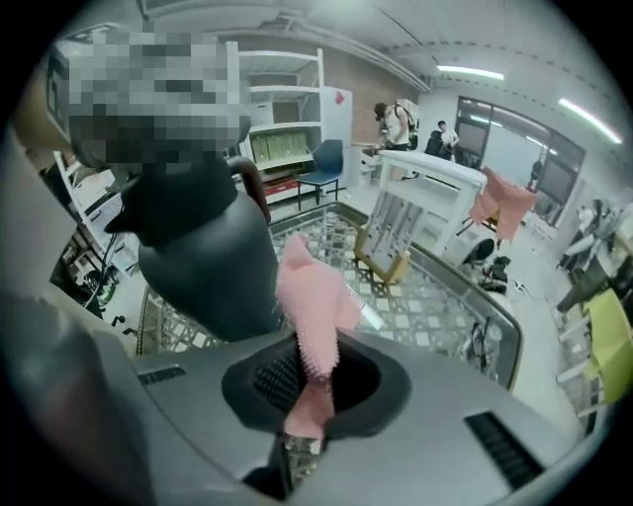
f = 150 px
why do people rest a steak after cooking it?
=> resting helps the meat hold on to its juices when you cut it.
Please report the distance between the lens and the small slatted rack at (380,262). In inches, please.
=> 10
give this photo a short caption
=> wrist view of a cluttered workshop
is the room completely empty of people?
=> no, there are people in the background.
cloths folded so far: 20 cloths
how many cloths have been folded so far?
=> 20 cloths have been folded so far.
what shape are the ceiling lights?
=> they're long, thin strips.
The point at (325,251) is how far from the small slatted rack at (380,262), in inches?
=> 5
